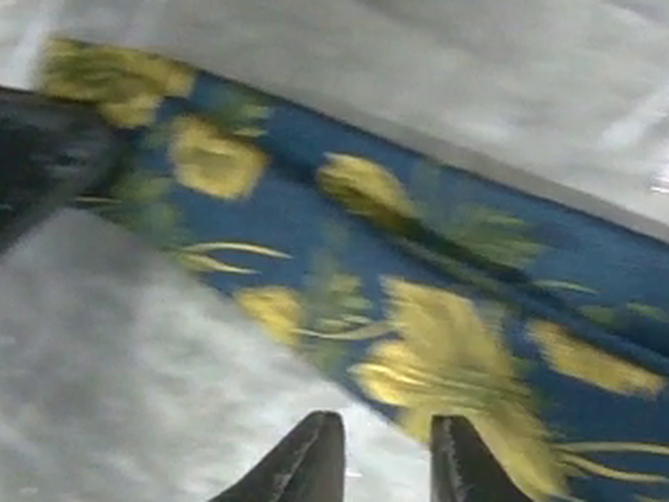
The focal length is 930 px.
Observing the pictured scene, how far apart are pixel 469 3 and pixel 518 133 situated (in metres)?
0.026

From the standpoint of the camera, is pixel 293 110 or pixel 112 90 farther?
pixel 112 90

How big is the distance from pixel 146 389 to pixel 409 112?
0.343 feet

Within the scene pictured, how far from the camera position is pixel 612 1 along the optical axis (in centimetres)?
15.8

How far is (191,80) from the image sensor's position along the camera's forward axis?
21.4 cm

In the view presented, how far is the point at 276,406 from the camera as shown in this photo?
213mm

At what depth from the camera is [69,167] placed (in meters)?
0.217

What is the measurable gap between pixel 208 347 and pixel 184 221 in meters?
0.032

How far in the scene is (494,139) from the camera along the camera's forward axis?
0.174m

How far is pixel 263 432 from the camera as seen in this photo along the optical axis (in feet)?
0.710

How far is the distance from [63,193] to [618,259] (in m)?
0.127

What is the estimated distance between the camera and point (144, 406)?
0.241 m

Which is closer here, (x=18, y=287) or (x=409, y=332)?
(x=409, y=332)

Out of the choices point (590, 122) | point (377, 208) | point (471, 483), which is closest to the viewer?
point (471, 483)

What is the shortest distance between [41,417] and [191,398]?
63mm

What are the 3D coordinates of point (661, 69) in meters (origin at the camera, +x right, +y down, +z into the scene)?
(0.055, -0.030, 0.154)

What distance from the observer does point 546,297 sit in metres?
0.163

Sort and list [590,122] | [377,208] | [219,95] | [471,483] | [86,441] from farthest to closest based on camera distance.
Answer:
[86,441], [219,95], [377,208], [590,122], [471,483]

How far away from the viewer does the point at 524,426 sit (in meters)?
0.159

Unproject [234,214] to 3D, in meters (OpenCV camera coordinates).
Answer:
(-0.021, -0.008, 0.203)

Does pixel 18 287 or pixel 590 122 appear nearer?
pixel 590 122

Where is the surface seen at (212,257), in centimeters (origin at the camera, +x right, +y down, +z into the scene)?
(-2.7, 0.2, 21.0)
